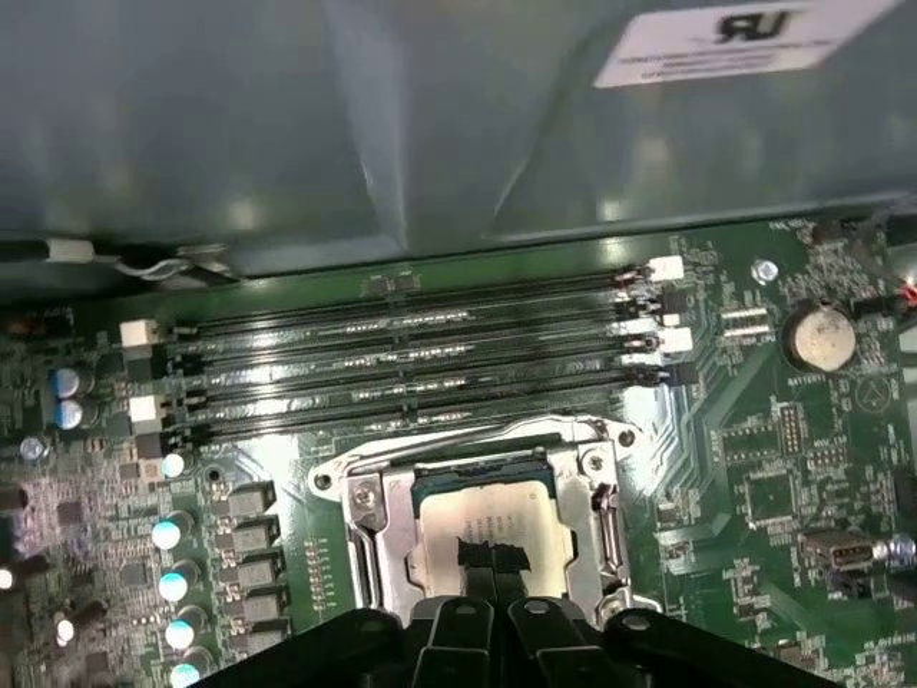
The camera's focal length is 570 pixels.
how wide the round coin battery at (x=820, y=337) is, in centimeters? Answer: 2.3 centimeters
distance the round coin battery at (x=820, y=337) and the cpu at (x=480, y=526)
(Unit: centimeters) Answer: 12.2 centimeters
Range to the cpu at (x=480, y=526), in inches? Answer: 6.6 inches
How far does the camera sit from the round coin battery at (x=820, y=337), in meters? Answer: 0.178 meters
